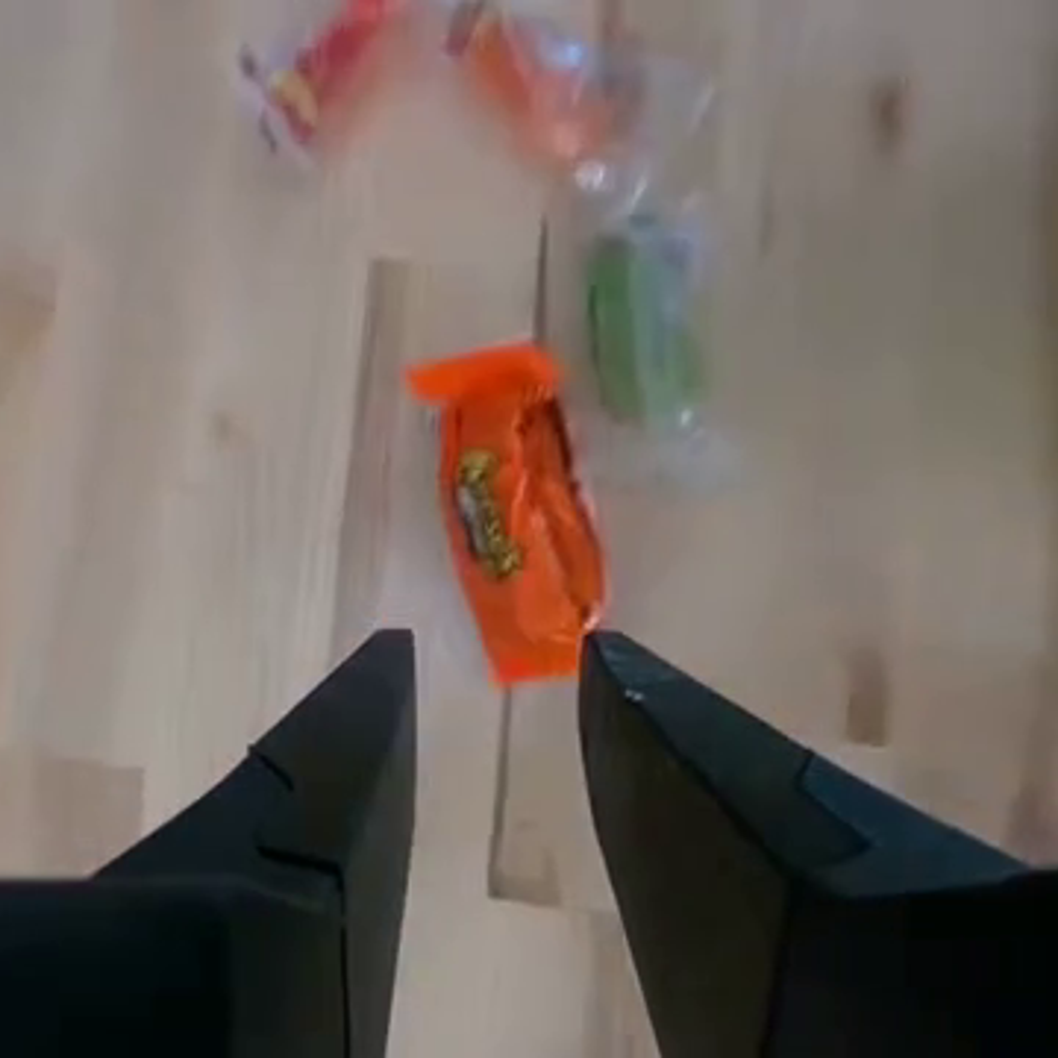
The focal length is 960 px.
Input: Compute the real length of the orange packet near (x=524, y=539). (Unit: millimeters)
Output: Approx. 76 millimeters
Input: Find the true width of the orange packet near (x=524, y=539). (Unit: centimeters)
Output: Approx. 3.3 centimeters
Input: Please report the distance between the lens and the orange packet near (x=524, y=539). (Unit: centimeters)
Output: Approx. 21.5 centimeters
